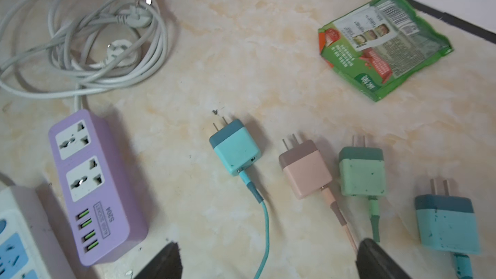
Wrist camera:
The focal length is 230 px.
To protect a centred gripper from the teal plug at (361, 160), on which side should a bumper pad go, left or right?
Right.

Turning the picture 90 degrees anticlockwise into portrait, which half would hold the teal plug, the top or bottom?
Top.

